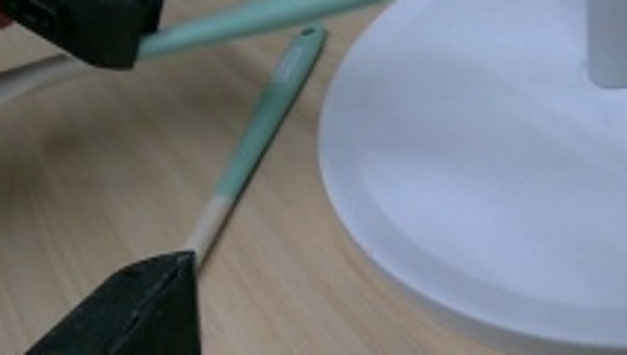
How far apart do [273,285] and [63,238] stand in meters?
0.102

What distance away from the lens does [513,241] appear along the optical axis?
17.8 centimetres

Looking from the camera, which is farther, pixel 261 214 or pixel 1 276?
pixel 1 276

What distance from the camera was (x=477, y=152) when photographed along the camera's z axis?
0.205m

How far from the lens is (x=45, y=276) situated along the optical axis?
25.0 cm

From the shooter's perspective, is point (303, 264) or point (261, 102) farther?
point (261, 102)

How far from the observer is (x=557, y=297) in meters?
0.161

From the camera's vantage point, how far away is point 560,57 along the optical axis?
0.731 feet

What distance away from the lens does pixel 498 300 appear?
16.5cm

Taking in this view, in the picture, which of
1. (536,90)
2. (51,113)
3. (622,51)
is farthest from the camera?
(51,113)

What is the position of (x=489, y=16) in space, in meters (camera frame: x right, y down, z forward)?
(0.069, -0.063, 0.253)

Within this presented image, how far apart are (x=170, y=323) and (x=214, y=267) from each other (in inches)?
5.57

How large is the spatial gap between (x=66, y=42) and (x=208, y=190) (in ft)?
0.247

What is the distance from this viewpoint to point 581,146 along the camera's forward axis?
0.193 meters

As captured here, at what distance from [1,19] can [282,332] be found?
14.1 centimetres

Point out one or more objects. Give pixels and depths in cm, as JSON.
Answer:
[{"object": "brush", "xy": [252, 137], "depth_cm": 25.5}, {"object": "spatula", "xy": [306, 1], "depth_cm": 17.5}]

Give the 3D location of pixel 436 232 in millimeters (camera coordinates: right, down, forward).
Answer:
(37, 16, 189)

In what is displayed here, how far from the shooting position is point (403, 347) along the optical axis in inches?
6.96
